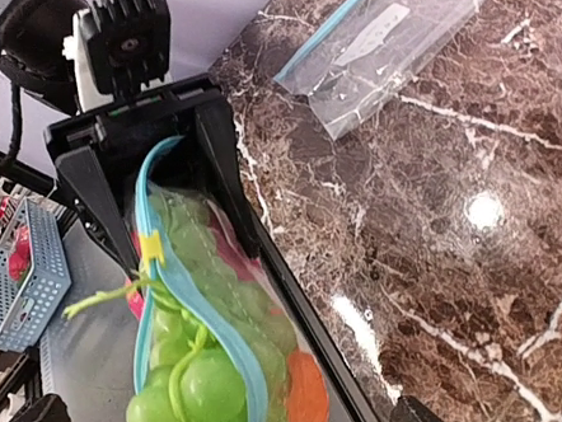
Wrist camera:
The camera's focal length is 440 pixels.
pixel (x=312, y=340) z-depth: 14.5 inches.
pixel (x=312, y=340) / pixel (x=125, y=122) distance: 9.8 inches.
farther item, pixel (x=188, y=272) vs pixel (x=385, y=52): Pixel (x=385, y=52).
